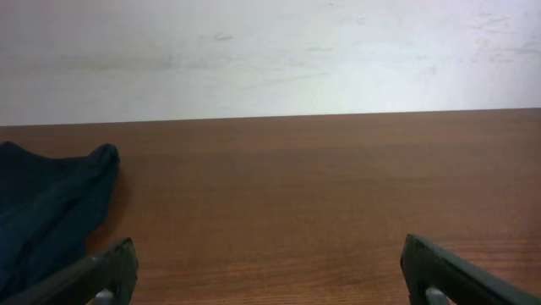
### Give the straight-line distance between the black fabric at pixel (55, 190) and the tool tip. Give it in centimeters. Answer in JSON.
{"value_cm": 34.7}

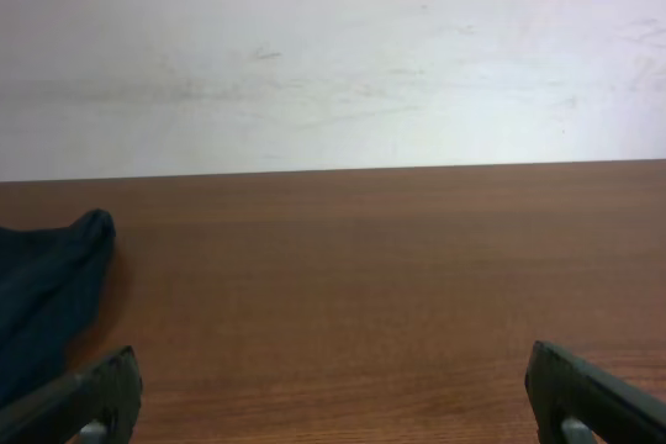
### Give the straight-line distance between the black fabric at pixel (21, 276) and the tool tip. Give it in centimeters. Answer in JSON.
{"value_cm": 34.8}

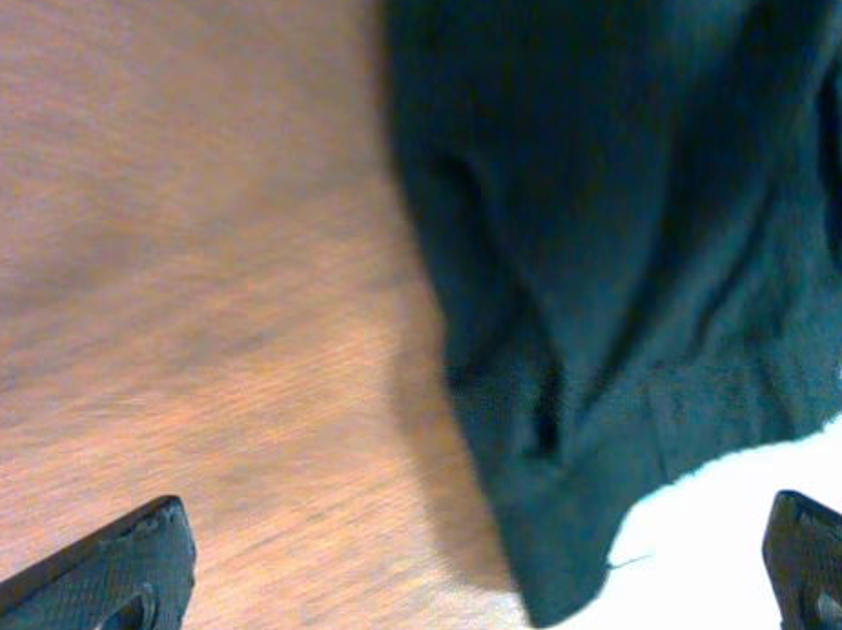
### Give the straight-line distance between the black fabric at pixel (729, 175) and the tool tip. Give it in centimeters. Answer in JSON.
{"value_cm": 21.6}

